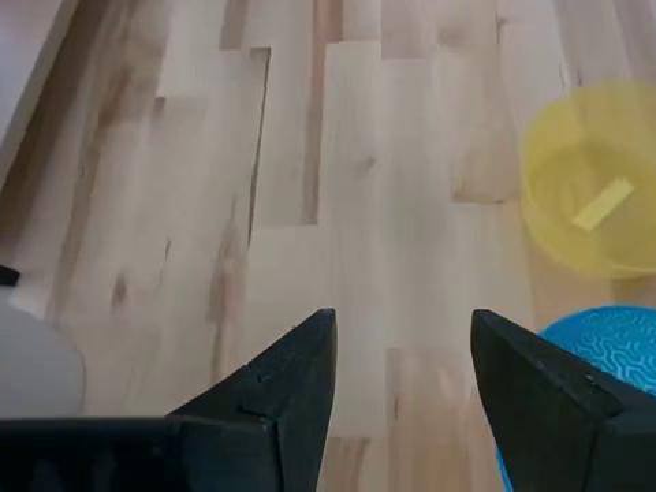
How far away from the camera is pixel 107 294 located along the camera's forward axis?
11.99 inches

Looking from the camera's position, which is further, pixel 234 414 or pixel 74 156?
pixel 74 156

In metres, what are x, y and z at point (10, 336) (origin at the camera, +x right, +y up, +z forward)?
(-0.155, -0.045, 0.229)

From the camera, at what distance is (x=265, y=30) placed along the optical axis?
1.202 feet

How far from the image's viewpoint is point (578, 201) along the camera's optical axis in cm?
26.8

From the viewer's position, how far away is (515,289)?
0.260 meters

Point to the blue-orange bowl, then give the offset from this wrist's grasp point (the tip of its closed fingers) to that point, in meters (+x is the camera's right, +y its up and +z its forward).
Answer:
(647, 369), offset (0.120, -0.034, 0.072)

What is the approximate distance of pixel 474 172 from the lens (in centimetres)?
29.0

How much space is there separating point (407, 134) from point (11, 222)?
29.2 cm

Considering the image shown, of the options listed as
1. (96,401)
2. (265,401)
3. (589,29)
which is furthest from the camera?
(589,29)

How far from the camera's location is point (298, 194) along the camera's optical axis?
12.06 inches

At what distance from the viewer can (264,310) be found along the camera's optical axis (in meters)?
0.282

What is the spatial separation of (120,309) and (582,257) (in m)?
0.286

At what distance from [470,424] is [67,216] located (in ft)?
1.001

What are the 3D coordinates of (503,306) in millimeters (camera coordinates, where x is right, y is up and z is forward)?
(106, -37, 258)

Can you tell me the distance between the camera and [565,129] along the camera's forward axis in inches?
10.70

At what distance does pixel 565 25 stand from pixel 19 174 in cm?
43.1

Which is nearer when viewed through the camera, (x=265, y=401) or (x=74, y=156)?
(x=265, y=401)
